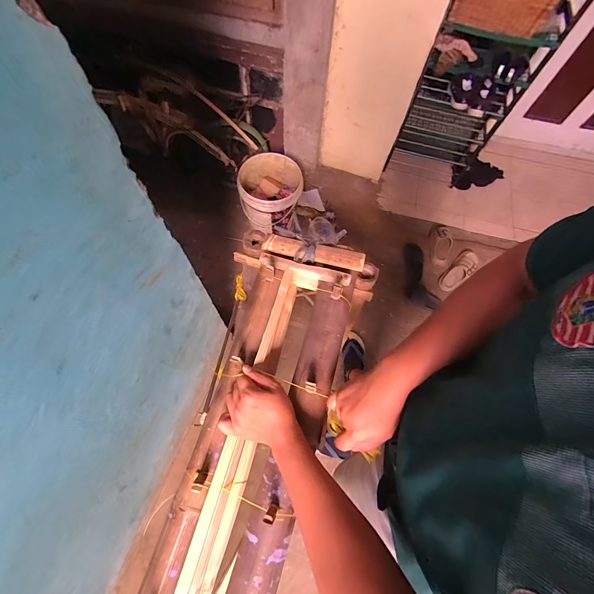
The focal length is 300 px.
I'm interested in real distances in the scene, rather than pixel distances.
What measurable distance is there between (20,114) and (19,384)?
13.90 inches

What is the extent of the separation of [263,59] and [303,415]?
146.5 centimetres

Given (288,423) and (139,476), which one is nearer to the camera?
(288,423)

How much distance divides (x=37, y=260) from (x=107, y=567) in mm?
1130

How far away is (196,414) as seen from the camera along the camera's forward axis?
131.9 centimetres

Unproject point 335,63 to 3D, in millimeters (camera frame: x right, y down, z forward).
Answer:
(173, -1038, 1304)

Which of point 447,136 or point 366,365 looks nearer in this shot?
point 366,365

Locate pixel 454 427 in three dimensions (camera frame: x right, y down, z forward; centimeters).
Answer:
(16.7, 13.8, 31.7)

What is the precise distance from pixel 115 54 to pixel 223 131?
514 mm

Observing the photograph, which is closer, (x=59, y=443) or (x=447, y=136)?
(x=59, y=443)

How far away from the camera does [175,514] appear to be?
474mm

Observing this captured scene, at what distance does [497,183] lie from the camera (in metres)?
1.98

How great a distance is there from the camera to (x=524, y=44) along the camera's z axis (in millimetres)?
1392

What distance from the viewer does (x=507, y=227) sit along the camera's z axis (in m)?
1.83

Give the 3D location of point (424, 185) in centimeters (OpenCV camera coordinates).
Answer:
(83.3, -73.1, 192.8)

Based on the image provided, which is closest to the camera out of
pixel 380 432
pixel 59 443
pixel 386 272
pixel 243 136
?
pixel 380 432

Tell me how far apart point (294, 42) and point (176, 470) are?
175.9 centimetres

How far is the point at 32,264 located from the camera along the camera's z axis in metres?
0.37

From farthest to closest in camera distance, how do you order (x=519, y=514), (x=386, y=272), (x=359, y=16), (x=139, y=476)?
1. (x=386, y=272)
2. (x=359, y=16)
3. (x=139, y=476)
4. (x=519, y=514)

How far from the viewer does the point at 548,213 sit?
1948mm

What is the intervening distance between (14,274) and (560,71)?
243.1 cm

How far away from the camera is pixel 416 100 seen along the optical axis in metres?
1.59

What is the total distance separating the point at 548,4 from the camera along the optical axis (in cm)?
121.3
